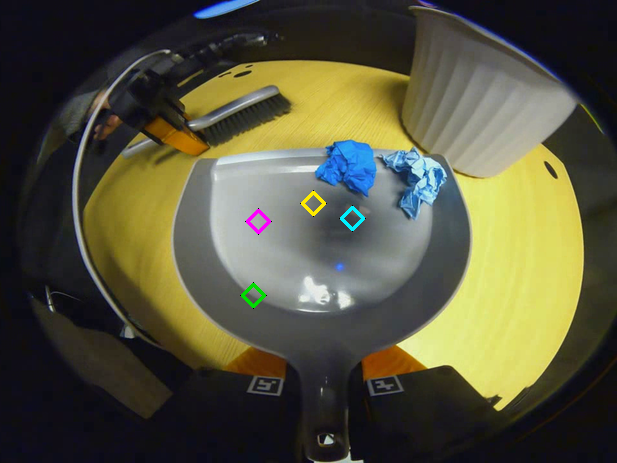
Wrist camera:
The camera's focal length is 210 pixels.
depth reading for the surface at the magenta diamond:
16.4 cm
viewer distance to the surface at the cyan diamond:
15.9 cm
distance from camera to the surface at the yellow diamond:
16.4 cm
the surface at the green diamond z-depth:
14.7 cm
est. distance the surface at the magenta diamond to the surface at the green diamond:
6.8 cm
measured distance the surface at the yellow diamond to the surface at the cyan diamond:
3.4 cm
